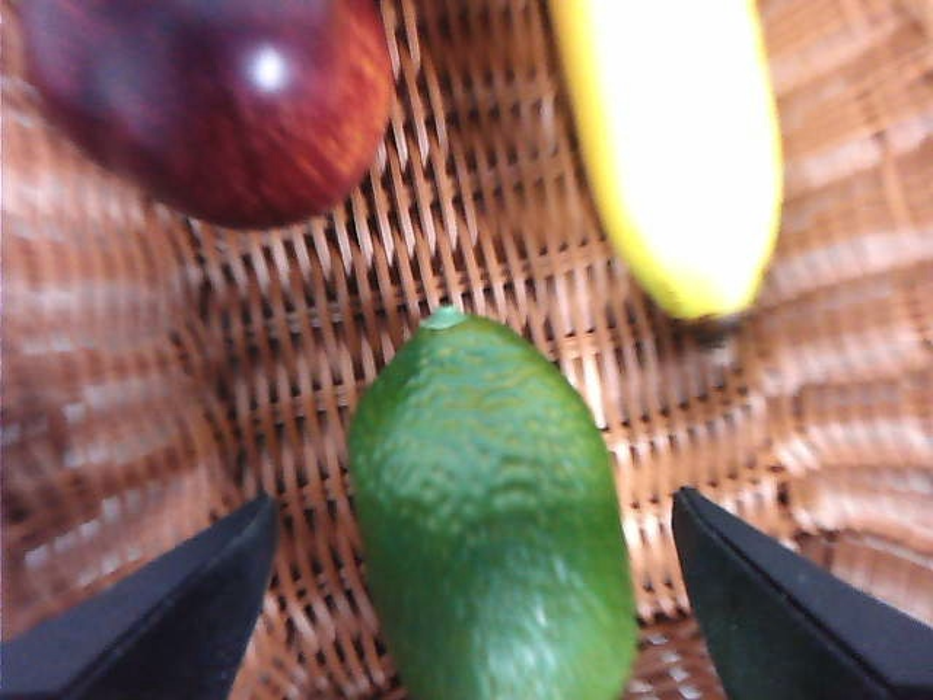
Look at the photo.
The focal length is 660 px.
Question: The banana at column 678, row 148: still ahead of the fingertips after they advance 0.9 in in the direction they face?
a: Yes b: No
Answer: a: Yes

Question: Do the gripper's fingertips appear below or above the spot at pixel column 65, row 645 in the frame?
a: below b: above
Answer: b: above

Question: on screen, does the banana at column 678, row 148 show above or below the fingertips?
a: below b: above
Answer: b: above

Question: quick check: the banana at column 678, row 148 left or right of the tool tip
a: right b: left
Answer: a: right

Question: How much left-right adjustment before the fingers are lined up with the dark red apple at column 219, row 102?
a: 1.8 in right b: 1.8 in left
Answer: b: 1.8 in left

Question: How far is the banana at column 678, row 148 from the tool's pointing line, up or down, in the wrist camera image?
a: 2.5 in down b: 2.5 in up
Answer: b: 2.5 in up

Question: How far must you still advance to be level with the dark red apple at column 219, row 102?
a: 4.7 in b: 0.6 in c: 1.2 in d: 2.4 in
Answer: b: 0.6 in

